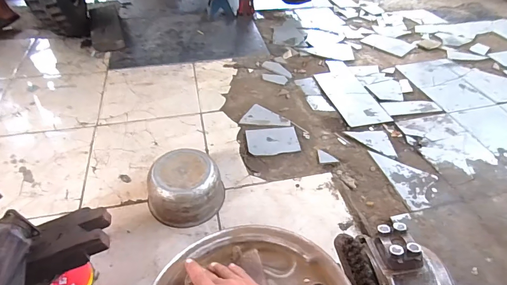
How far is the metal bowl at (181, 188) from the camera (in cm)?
98.0
